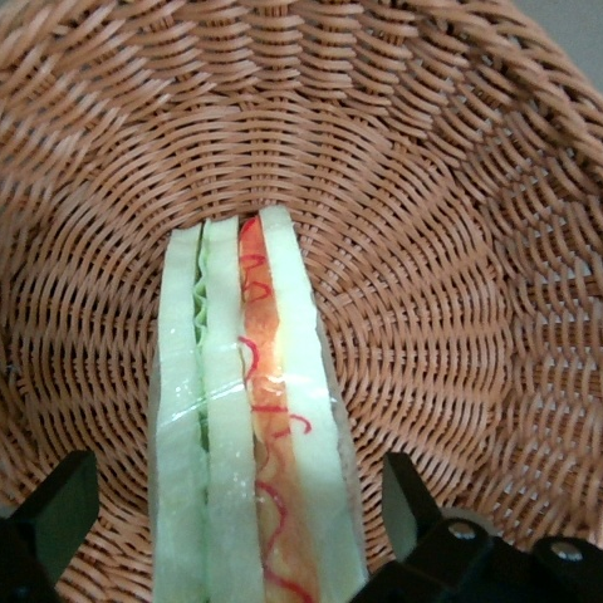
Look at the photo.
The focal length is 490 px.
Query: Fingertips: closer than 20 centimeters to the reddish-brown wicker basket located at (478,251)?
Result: yes
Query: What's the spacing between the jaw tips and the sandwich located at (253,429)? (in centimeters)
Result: About 3.7 centimeters.
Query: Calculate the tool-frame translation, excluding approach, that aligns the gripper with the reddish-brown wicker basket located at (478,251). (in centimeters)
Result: Right by 9.7 centimeters and up by 6.8 centimeters.
